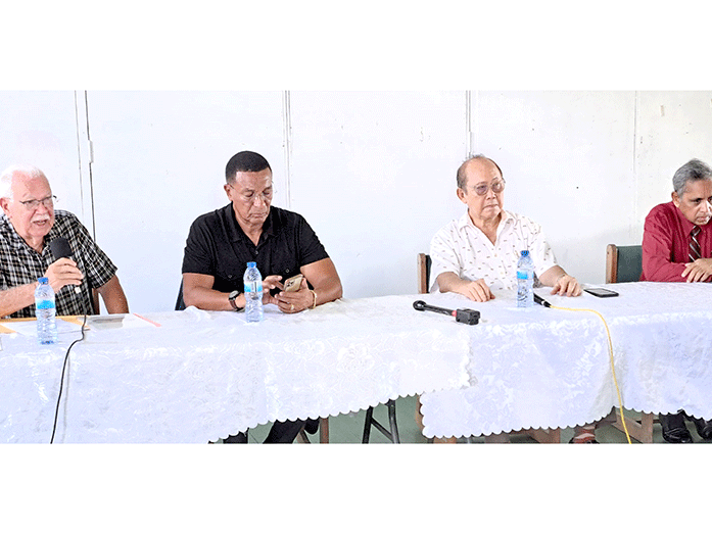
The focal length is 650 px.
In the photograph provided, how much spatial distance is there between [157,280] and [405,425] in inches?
56.9

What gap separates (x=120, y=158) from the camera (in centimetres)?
321

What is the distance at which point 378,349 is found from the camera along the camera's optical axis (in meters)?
2.00

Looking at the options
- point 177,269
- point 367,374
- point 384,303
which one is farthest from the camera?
point 177,269

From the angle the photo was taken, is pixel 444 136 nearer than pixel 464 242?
No

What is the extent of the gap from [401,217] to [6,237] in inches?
71.1

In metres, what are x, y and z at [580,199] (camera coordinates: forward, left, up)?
(3.61, -1.26, 0.38)

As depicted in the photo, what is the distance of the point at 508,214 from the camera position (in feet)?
9.32

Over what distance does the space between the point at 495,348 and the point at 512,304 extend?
0.35 metres

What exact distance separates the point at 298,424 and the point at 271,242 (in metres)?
0.77

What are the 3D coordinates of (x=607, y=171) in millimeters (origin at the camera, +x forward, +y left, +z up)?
(3666, -1435, 549)

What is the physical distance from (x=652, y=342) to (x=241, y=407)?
1378mm

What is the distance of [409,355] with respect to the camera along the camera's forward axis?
2.02m

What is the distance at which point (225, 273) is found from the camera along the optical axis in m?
2.57

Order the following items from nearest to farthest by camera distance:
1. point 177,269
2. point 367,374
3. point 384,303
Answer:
point 367,374 < point 384,303 < point 177,269

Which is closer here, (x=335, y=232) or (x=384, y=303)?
(x=384, y=303)

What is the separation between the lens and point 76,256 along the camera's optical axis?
250 cm

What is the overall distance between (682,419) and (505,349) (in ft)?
3.67

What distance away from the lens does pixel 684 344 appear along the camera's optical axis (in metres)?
2.20

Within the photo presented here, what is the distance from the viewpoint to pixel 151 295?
3.30m

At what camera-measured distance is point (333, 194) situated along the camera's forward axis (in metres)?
3.31

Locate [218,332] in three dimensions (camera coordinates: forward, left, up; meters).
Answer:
(2.04, 0.43, -0.21)

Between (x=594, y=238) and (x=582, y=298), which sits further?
(x=594, y=238)
